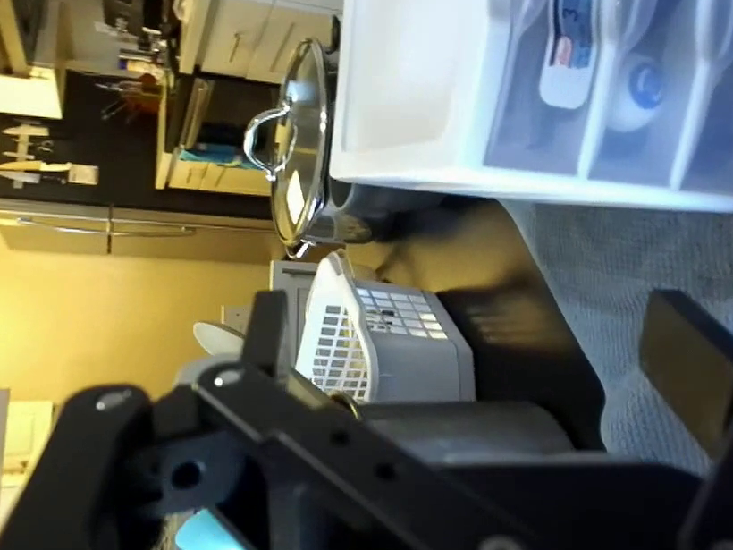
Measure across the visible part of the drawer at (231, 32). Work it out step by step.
Real size ≈ 15.0 cm
Edge pixels: (209, 27), (259, 40)
Size in the image = √((259 − 209)² + (40 − 27)²) = 52 px
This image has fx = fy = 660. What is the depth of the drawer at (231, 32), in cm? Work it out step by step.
Distance = focal length × real size / size in the image = 660 × 15.0 / 52 = 190.4 cm
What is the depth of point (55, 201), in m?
2.939
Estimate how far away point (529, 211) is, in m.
0.486
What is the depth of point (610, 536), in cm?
8.3
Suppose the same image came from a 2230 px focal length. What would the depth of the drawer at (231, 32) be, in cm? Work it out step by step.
Distance = focal length × real size / size in the image = 2230 × 15.0 / 52 = 643.3 cm
